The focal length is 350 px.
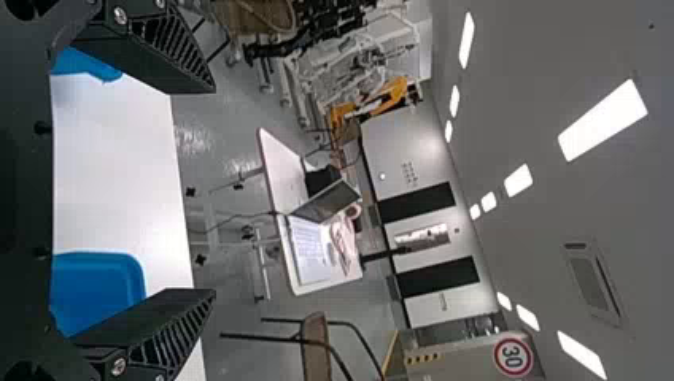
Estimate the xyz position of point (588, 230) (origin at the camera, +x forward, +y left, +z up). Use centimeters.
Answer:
(346.1, -249.3, -42.7)

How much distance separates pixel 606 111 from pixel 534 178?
2050mm

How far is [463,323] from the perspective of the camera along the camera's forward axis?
8.791 m

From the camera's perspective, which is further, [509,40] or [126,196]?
[509,40]

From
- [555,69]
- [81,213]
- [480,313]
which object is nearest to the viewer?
[81,213]

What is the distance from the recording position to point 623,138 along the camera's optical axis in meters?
2.591

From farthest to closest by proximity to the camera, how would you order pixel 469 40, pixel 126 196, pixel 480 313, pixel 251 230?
pixel 480 313 > pixel 469 40 > pixel 251 230 > pixel 126 196

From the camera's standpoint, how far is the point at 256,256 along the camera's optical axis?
2461mm

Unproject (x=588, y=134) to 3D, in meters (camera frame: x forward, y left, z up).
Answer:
(2.847, -2.051, 0.456)

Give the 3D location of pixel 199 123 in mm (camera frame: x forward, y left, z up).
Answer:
(2272, 943, 436)

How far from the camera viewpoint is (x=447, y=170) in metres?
8.640

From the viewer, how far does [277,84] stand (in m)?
4.069

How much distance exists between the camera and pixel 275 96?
13.003ft

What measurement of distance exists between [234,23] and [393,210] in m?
7.330

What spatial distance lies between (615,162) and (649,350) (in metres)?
1.703

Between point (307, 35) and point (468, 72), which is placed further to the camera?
point (468, 72)

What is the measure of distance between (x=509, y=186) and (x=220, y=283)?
493.7cm

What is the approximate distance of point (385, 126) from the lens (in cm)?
876.4

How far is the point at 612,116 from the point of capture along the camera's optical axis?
98.38 inches

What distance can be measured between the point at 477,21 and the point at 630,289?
12.564 feet

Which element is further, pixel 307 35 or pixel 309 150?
pixel 309 150

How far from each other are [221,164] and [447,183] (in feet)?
23.652

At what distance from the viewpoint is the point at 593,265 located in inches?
135.49
